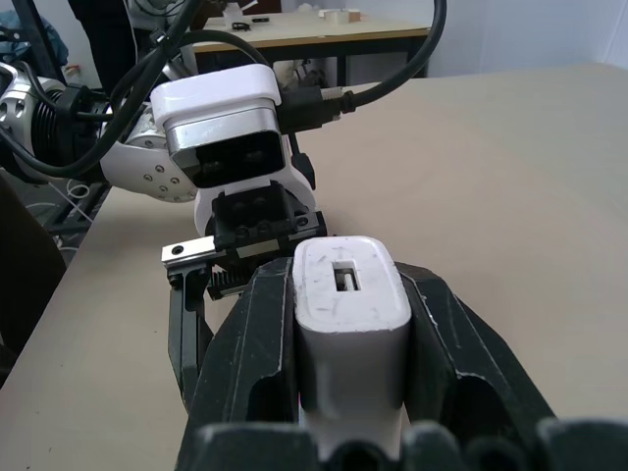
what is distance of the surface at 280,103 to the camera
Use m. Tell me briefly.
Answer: The z-distance from the camera to the surface at 280,103 is 0.151 m.
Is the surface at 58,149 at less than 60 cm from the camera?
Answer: yes
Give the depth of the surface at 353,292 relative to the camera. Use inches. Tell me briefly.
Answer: The surface at 353,292 sits 2.9 in from the camera.
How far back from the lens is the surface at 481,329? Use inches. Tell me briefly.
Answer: The estimated depth of the surface at 481,329 from the camera is 2.5 in.
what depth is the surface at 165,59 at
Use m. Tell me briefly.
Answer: In this image, the depth of the surface at 165,59 is roughly 0.146 m.
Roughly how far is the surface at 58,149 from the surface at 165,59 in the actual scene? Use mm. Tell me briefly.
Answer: As the crow flies, the surface at 58,149 to the surface at 165,59 is 161 mm.
